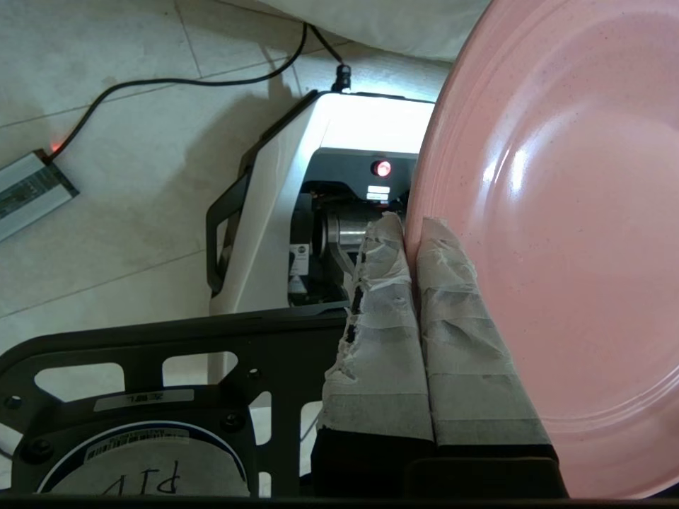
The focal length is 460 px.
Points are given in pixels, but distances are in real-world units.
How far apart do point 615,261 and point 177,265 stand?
3.045 ft

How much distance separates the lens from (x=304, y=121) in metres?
0.746

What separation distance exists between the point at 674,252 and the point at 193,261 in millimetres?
929

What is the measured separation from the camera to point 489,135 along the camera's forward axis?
145 millimetres

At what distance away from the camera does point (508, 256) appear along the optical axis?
164 millimetres

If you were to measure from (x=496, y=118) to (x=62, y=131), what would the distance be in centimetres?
92.7

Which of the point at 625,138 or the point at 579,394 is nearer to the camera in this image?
the point at 625,138

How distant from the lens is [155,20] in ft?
2.809

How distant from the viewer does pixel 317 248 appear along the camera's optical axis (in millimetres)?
857

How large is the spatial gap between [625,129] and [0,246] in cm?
103.3

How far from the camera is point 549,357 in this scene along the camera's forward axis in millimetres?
177

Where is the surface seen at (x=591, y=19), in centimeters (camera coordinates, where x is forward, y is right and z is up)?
(14.0, 7.9, 7.4)

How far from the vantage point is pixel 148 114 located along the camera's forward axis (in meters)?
0.896

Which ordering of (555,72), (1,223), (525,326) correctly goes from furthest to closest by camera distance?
(1,223) > (525,326) > (555,72)

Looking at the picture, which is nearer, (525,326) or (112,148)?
(525,326)

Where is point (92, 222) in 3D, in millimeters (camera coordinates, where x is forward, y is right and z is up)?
(921, -477, 62)

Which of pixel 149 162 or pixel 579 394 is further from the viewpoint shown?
pixel 149 162

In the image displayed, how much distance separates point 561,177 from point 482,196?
0.034 meters

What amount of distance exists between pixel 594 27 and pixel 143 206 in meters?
0.924

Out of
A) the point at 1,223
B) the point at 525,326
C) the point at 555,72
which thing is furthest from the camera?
the point at 1,223

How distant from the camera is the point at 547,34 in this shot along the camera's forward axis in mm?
137

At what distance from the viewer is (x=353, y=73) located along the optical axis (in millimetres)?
975

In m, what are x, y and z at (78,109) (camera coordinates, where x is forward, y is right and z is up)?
(0.864, -0.470, 0.263)
